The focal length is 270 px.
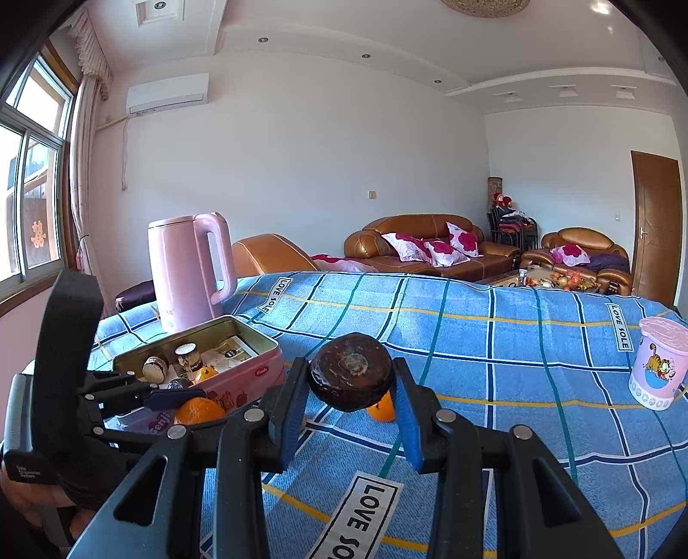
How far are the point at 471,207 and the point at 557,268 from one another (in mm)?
1757

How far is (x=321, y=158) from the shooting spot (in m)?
2.389

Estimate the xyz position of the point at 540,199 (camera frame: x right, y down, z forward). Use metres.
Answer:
(2.955, -1.480, 3.039)

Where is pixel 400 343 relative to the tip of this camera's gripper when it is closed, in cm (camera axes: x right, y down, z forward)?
(7.1, 2.7, 21.7)

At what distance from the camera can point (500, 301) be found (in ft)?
1.155

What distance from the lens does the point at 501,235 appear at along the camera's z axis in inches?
130.67

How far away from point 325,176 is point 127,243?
2.010 meters

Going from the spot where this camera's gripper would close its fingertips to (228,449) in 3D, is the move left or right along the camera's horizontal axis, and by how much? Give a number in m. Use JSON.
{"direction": "left", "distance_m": 0.033}

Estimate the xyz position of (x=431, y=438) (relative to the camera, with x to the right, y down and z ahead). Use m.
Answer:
(0.024, 0.041, 0.066)

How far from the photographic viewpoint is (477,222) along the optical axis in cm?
368.2

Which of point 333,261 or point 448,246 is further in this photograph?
point 448,246

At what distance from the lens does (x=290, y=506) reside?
0.448 ft

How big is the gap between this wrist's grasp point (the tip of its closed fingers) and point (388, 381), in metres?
0.031

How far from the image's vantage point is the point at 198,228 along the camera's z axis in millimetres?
408

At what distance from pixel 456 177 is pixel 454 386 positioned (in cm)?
386.1

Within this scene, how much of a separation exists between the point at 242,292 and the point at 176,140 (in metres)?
2.191

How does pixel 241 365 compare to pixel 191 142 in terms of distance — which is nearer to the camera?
pixel 241 365

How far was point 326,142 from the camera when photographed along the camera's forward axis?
2.366 metres

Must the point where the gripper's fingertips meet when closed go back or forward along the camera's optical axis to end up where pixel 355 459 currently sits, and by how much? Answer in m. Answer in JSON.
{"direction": "forward", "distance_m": 0.050}

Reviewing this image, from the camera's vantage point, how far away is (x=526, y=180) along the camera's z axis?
10.400ft

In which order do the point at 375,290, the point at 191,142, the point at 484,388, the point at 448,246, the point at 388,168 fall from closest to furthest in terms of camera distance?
the point at 484,388, the point at 375,290, the point at 191,142, the point at 448,246, the point at 388,168

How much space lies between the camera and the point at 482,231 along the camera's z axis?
367.1 cm

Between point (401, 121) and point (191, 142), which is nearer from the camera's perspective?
point (191, 142)

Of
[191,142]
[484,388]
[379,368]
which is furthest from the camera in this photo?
[191,142]

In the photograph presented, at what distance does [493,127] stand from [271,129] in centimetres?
371.3

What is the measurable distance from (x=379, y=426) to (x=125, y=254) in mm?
2493

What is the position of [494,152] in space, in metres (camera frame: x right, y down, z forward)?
(2.515, -2.453, 3.506)
